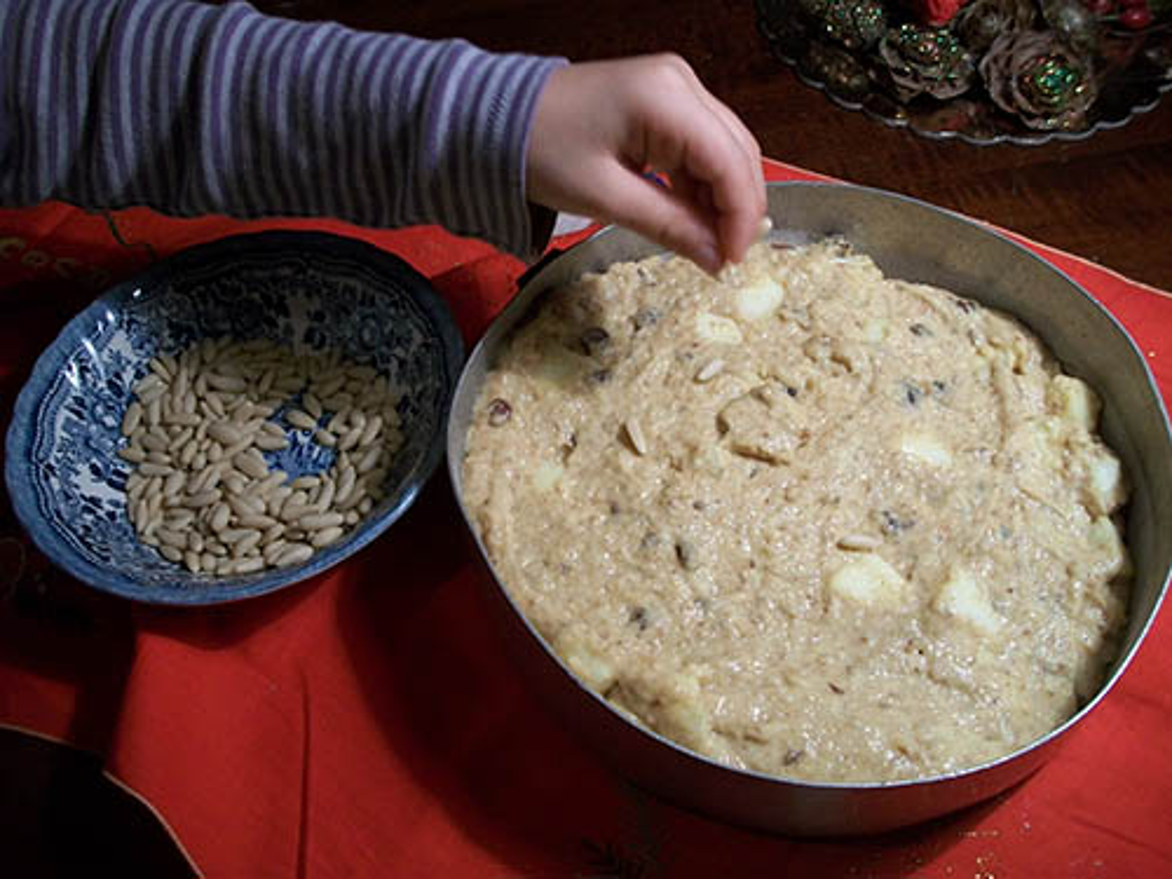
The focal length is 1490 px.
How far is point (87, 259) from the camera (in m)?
0.506
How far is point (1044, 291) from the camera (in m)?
0.446
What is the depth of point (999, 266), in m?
0.453
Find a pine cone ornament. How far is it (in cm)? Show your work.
Pixel: (1039, 80)
Endpoints: (990, 48), (1086, 111)
Size in pixels = sqrt((1086 - 990)^2 + (111 - 48)^2) = 115 px
Actual size: about 4.5 cm
Distance = focal length * actual size / size in pixels = 1490 * 4.5 / 115 = 58.3 cm
